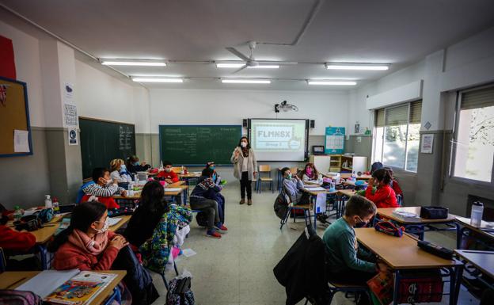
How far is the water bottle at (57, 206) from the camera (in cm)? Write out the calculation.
Opposite edges: (54, 197), (57, 213)
Real size ≈ 21.9 cm
Size in pixels = sqrt((57 - 54)^2 + (213 - 197)^2) = 16 px
Focal length ≈ 200 px
Distance from the camera = focal length * real size / size in pixels = 200 * 21.9 / 16 = 273.8 cm
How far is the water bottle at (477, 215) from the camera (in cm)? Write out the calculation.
Opposite edges: (478, 201), (475, 227)
Real size ≈ 28.5 cm
Size in pixels = sqrt((478 - 475)^2 + (227 - 201)^2) = 26 px
Distance from the camera = focal length * real size / size in pixels = 200 * 28.5 / 26 = 219.2 cm
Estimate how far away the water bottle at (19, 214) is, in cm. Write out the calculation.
Opposite edges: (17, 205), (17, 220)
Real size ≈ 16.7 cm
Size in pixels = 220 - 205 = 15 px
Distance from the camera = focal length * real size / size in pixels = 200 * 16.7 / 15 = 222.7 cm
